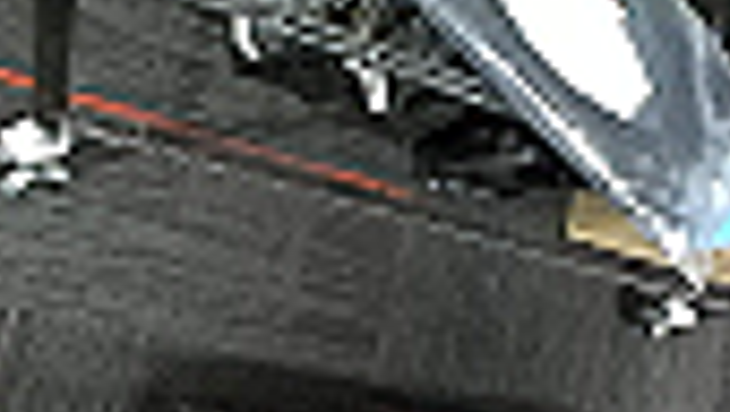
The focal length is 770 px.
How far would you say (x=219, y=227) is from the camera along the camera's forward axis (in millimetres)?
957

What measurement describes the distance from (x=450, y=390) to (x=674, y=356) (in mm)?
421

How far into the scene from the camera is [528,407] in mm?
1086

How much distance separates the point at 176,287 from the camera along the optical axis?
0.927 m

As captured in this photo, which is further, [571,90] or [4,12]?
[4,12]

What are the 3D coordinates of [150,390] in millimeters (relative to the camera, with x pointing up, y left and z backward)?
(-210, 240, -900)

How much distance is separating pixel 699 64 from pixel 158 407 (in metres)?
0.695

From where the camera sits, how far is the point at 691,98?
468 millimetres

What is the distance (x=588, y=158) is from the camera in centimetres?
43.4

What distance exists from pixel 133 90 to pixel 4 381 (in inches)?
13.79

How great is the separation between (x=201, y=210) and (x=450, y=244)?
1.113ft

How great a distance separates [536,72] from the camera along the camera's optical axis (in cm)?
42.9

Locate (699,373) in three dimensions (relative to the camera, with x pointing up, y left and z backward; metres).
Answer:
(-0.280, -0.559, -1.219)

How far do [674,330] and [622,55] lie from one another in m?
0.883

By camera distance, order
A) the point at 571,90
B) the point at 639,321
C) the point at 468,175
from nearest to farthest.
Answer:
the point at 571,90 → the point at 468,175 → the point at 639,321

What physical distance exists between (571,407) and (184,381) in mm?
559

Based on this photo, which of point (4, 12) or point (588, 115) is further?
point (4, 12)

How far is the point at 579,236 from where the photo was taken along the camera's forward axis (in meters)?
0.892

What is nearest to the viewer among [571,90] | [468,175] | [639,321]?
[571,90]

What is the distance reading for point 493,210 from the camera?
1.100 m

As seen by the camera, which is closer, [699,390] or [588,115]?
[588,115]

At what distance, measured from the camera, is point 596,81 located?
1.468 ft

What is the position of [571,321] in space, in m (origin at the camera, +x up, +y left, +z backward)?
(-0.176, -0.313, -1.134)
